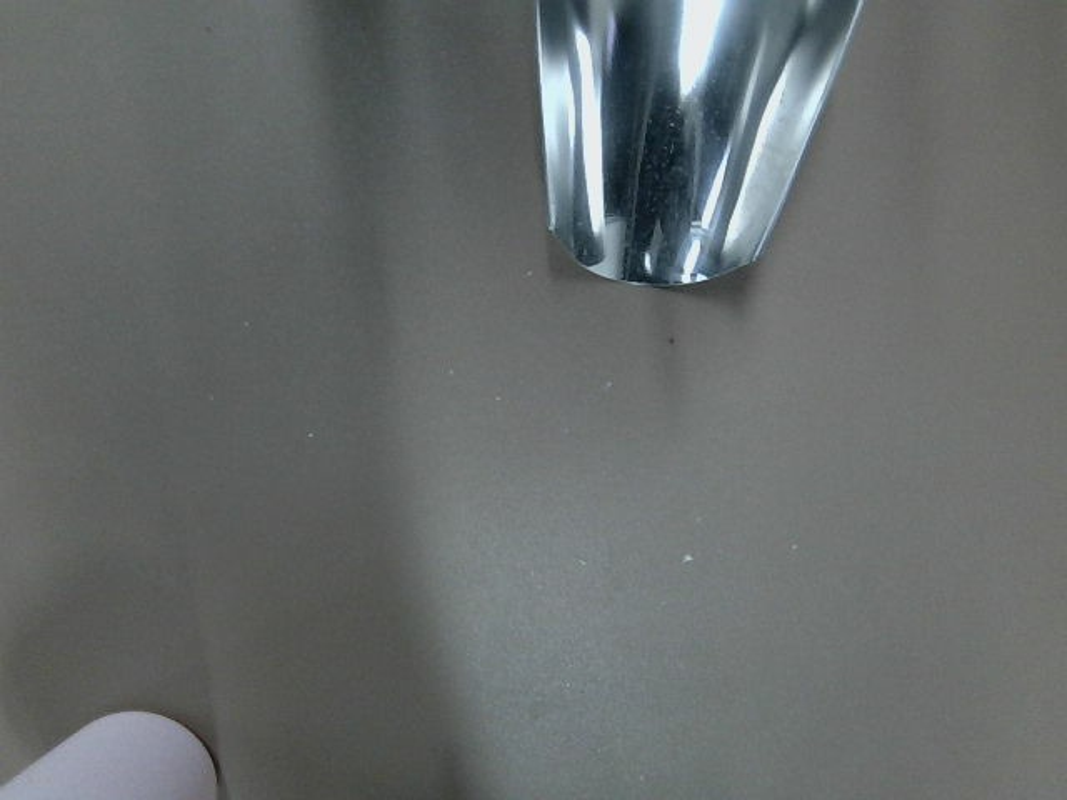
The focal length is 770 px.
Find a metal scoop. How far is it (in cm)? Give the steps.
Position in the image: (701, 134)
Edges: (542, 143), (807, 143)
Size in the image = 807 - 542 = 265 px
Actual size ≈ 8.4 cm
Depth = focal length × actual size / size in the image = 770 × 8.4 / 265 = 24.4 cm
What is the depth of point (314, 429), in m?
0.28
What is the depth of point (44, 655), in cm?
28.3
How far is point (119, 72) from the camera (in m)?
0.26
